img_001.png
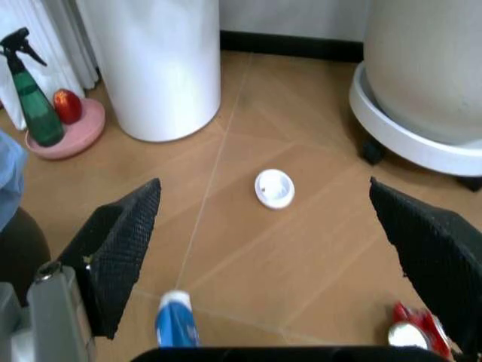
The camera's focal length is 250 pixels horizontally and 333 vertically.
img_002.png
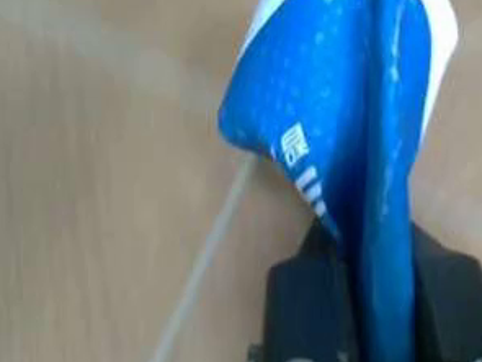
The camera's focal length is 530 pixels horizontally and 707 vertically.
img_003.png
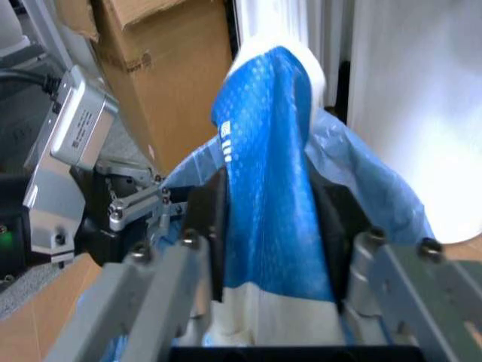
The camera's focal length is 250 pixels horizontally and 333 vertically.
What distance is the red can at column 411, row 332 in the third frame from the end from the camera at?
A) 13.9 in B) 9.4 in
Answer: A
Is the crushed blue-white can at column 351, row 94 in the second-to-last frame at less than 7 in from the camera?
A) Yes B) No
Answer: A
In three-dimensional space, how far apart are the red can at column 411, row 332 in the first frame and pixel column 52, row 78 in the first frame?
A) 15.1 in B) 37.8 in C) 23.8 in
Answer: B
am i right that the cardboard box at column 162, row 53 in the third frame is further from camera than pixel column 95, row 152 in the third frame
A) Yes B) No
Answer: A
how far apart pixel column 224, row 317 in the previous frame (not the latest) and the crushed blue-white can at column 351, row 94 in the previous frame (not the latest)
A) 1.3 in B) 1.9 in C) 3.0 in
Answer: C
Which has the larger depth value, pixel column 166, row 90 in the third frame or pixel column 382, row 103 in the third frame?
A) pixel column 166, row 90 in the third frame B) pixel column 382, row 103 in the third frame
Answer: A
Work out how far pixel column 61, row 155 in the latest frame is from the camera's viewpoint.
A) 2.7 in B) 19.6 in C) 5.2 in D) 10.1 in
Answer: C
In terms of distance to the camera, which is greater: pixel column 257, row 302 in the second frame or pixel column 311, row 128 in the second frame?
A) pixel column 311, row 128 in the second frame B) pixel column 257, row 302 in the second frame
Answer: B
